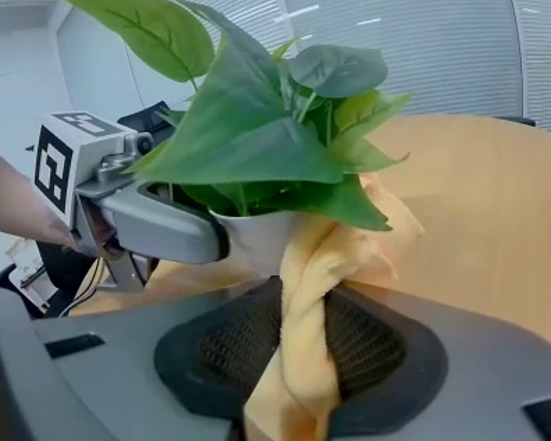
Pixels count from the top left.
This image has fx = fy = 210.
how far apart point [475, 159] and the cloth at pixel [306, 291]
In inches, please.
Roughly 14.5 in.

